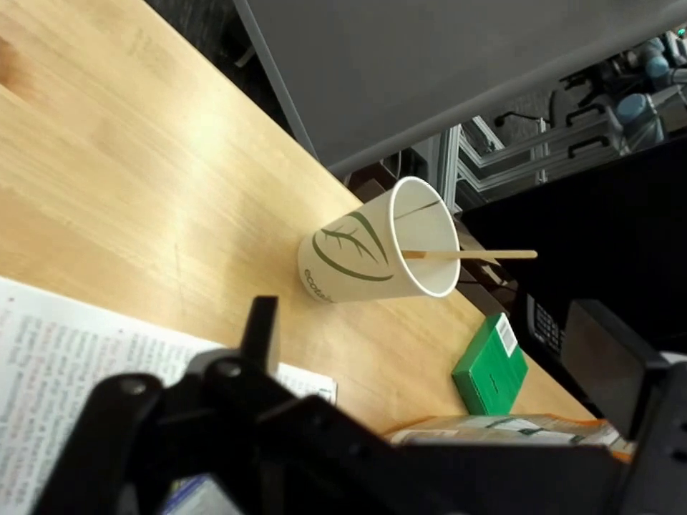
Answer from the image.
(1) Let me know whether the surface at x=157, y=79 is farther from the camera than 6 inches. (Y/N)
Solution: Y
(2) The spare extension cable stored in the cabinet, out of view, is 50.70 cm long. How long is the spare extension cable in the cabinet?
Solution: 50.70 cm
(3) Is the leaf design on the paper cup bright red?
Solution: No, it's green.
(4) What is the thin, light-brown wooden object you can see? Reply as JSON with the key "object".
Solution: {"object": "wooden stir stick"}
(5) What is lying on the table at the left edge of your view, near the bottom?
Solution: A sheet of printed paper.
